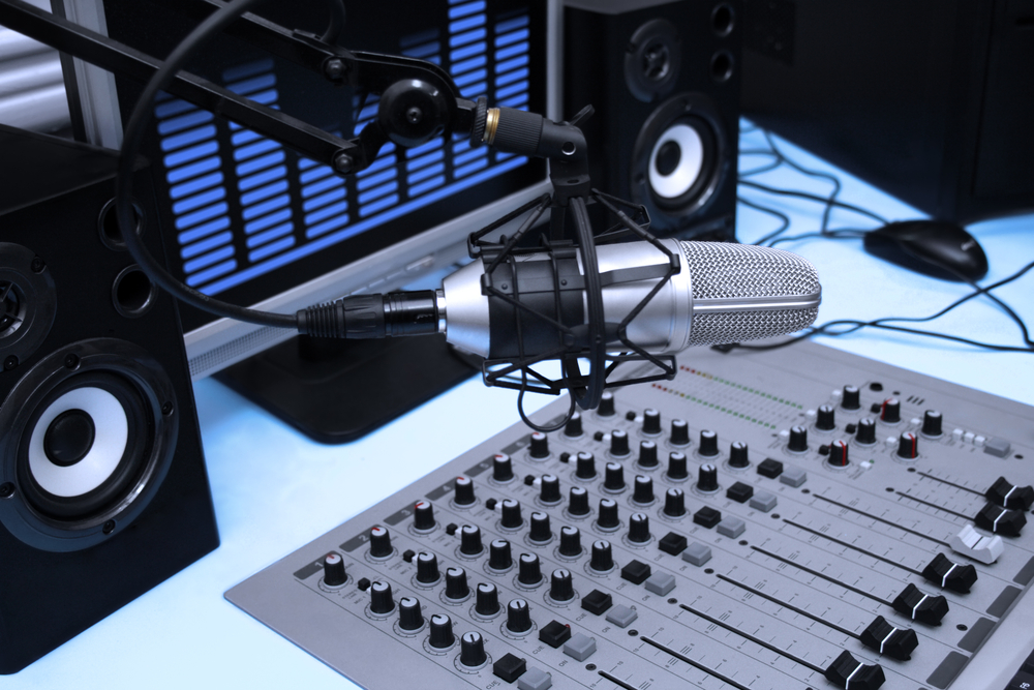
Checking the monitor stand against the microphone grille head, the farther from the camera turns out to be the monitor stand.
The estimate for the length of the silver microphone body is 18.3 centimetres.
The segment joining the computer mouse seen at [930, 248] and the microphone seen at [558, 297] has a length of 58.6 centimetres.
